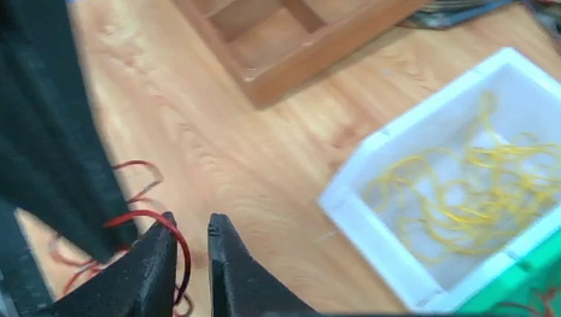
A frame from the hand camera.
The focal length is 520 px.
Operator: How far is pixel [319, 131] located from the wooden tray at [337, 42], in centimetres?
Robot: 8.2 cm.
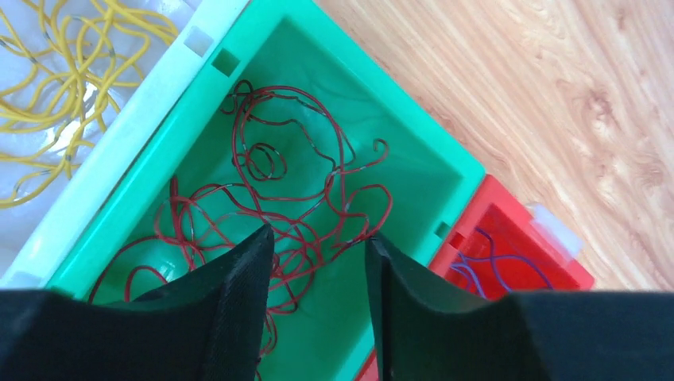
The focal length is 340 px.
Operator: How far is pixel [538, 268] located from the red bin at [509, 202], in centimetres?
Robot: 7.6 cm.
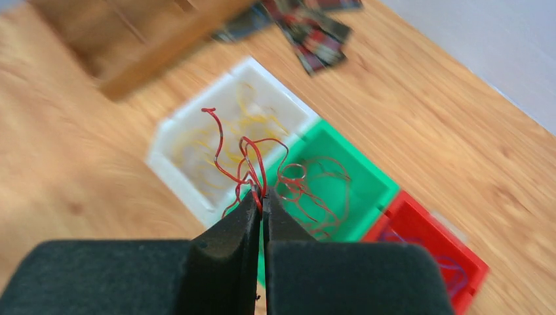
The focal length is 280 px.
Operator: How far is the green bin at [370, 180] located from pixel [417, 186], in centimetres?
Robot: 11.6 cm.
